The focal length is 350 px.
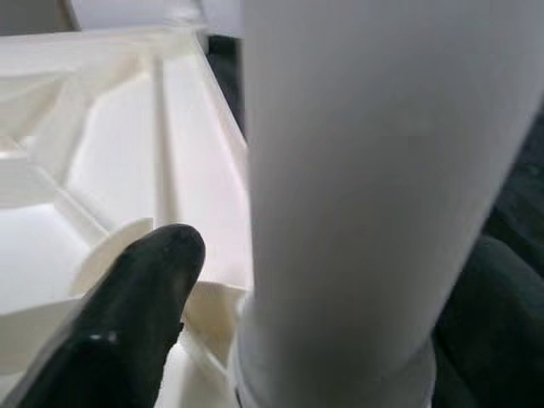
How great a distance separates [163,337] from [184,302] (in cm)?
1.5

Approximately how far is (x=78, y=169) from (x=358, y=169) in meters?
0.241

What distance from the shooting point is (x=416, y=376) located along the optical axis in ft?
0.200

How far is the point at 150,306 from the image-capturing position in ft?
0.213

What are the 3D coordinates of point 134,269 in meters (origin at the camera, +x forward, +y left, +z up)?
(0.068, 0.027, -0.014)

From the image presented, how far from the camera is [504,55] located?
0.131ft

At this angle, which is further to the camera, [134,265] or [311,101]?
[134,265]

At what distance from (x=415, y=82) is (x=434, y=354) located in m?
0.055

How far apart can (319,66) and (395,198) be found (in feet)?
0.055

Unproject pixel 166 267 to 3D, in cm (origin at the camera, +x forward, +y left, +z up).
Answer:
(7.3, 2.2, -1.4)

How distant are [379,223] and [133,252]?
54mm

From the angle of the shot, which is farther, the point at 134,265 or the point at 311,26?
the point at 134,265

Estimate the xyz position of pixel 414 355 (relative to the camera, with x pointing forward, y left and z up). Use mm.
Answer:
(61, -25, -28)

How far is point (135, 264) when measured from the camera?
0.069m

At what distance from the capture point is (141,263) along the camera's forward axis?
6.9 cm

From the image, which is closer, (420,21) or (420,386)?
(420,21)

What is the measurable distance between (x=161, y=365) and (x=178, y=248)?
0.026 meters

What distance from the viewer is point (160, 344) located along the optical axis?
0.065 metres

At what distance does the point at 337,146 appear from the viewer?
38mm

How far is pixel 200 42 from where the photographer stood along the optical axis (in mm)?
453

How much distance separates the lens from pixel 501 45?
39 millimetres
